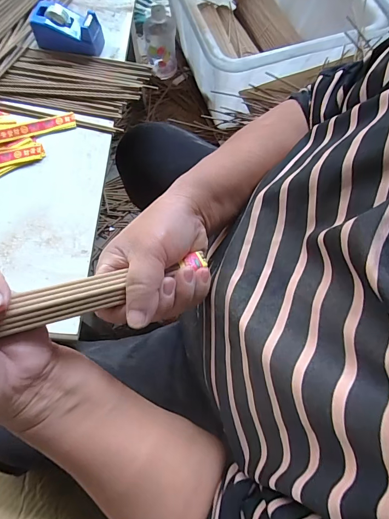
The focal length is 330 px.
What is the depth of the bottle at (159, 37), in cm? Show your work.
Edge pixels: (158, 3), (160, 79)
True size ≈ 22.9 cm
Apparent size = sqrt((160 - 158)^2 + (79 - 3)^2) = 76 px
Distance = focal length * true size / apparent size = 330 * 22.9 / 76 = 99.4 cm
